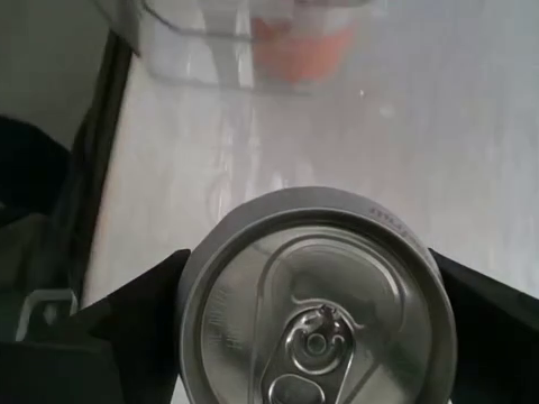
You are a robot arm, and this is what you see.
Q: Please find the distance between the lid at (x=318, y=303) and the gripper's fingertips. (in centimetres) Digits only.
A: 3.1
